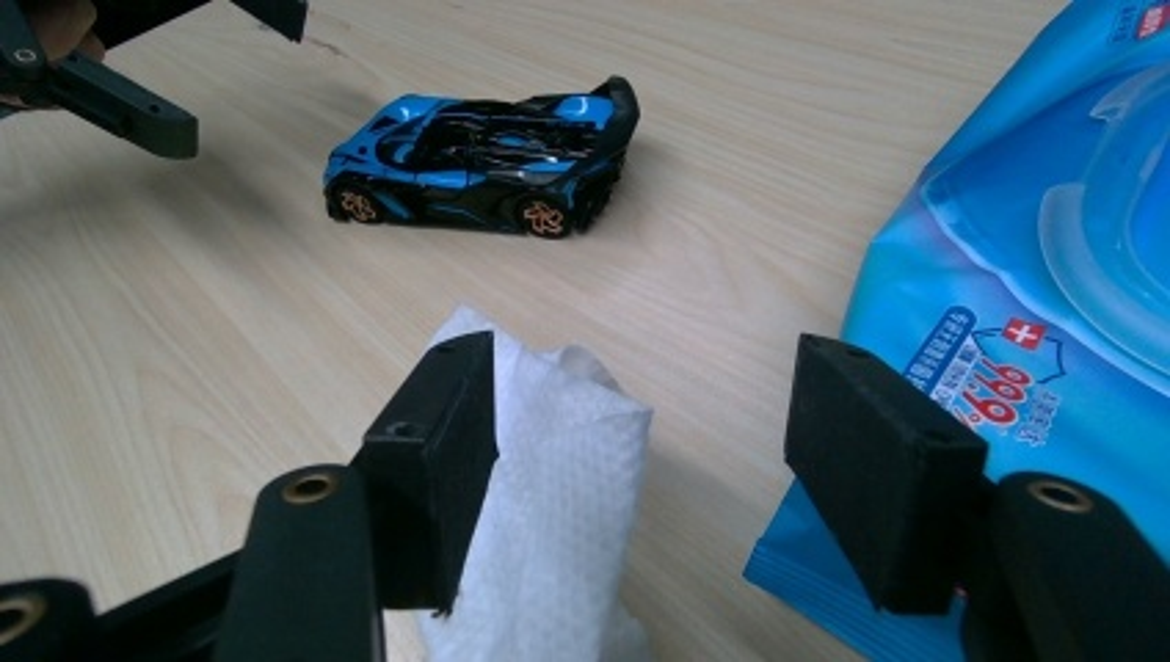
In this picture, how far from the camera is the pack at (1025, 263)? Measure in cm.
13.4
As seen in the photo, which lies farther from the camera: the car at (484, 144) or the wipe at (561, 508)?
car
